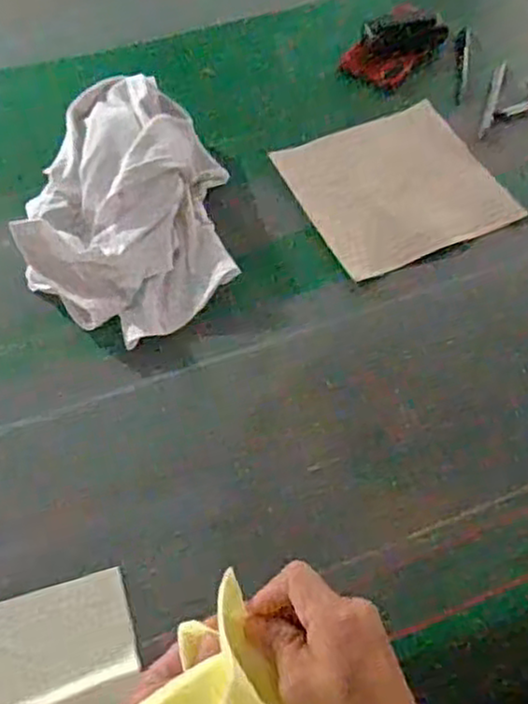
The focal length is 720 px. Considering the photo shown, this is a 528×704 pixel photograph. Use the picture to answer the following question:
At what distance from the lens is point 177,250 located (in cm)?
71.3

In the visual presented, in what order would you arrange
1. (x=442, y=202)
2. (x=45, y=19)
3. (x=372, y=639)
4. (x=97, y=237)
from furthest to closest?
(x=45, y=19)
(x=442, y=202)
(x=97, y=237)
(x=372, y=639)

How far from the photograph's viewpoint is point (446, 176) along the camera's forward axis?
2.698 ft

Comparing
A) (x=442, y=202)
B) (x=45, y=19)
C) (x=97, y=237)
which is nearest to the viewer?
(x=97, y=237)

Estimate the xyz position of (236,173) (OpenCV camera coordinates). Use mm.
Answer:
(-30, -199, 788)

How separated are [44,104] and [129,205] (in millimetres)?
323

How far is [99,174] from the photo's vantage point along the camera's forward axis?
27.10 inches

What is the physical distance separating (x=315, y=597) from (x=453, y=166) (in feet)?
1.84

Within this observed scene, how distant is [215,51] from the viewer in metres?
0.91

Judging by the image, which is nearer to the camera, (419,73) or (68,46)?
(419,73)

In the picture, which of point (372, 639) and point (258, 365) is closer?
point (372, 639)

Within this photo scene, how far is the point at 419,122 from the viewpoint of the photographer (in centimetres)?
83.2

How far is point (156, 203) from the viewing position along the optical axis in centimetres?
70.4

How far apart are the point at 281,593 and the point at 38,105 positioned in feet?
2.37

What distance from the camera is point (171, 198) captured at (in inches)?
28.05

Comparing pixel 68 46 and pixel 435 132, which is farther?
pixel 68 46

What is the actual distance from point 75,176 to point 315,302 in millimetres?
267

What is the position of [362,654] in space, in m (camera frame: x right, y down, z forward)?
(0.054, 0.169, 0.413)

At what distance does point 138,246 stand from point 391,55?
1.428 ft

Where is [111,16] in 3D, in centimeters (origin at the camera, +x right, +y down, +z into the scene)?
(-22.8, -50.2, 104.0)

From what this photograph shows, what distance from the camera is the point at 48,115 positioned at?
89.9 cm

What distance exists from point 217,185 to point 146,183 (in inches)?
3.96

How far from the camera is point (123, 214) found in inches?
27.06
